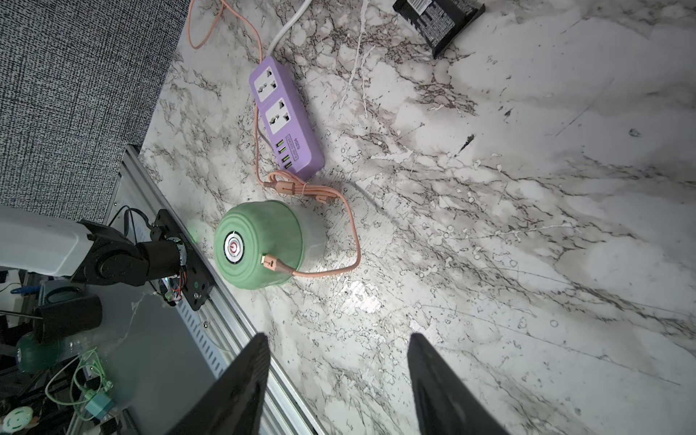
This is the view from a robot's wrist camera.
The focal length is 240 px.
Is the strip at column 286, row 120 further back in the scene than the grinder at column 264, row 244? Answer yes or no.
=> Yes
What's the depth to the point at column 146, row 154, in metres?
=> 0.54 m
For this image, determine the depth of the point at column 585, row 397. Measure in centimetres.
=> 20 cm
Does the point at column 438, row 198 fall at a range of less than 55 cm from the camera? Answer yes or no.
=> Yes
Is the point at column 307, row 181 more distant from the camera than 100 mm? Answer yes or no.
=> Yes
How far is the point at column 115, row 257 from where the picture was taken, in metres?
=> 0.35 m
